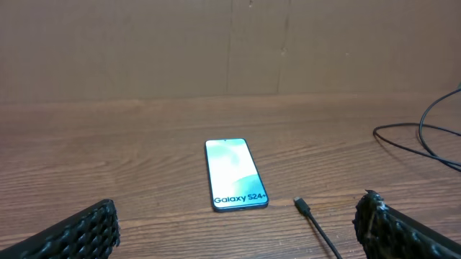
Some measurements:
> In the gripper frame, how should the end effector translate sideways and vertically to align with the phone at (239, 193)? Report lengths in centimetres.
1 right and 14 down
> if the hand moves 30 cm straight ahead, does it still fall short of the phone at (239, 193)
no
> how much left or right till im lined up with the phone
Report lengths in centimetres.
1 right
